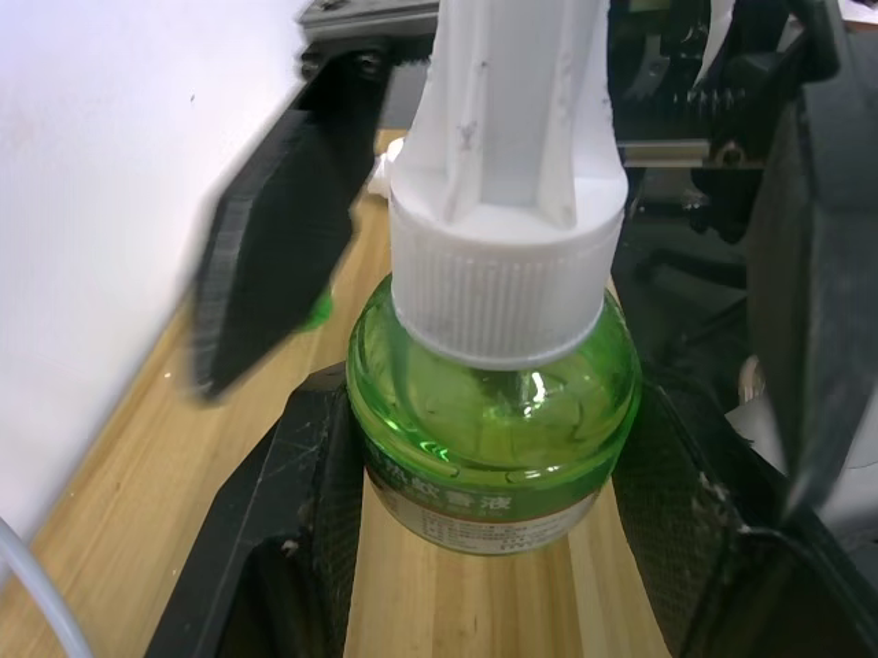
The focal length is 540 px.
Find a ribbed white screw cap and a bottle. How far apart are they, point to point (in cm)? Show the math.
Ribbed white screw cap: pixel (511, 185), depth ~ 5.5 cm
Bottle: pixel (495, 369), depth ~ 6.1 cm
Offset in the image plane ~ 1.9 cm
Depth offset = 6.1 - 5.5 = 0.6 cm
Total distance = sqrt(offset in the image plane**2 + depth offset**2) = sqrt(1.9**2 + 0.6**2) = 2.0 cm
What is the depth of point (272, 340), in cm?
8.2
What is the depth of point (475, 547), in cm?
7.4
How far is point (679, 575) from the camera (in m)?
0.064
